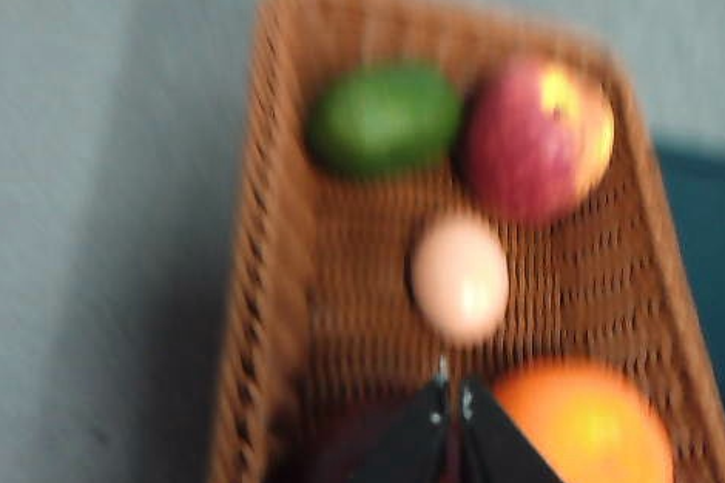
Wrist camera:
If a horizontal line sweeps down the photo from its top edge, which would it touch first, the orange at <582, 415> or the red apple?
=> the red apple
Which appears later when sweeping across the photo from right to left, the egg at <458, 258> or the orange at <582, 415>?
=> the egg
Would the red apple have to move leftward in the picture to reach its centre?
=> yes
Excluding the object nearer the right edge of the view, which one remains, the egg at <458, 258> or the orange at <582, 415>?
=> the egg
